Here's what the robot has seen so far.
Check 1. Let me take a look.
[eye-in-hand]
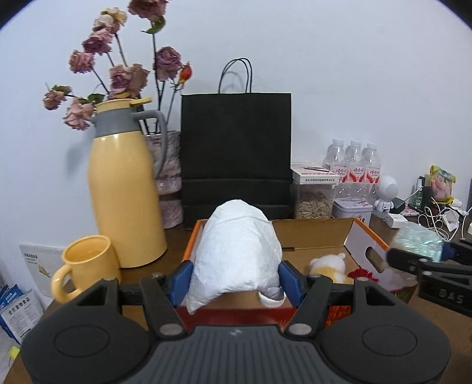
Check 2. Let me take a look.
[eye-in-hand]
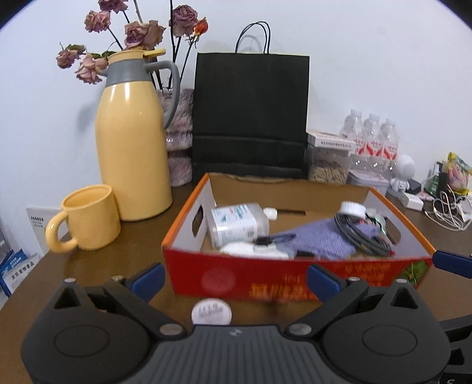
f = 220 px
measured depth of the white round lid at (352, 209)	10.3 in
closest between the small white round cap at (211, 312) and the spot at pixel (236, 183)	the small white round cap at (211, 312)
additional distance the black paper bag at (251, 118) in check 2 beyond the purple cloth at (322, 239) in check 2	8.0 in
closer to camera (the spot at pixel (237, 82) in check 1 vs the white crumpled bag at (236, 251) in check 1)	the white crumpled bag at (236, 251) in check 1
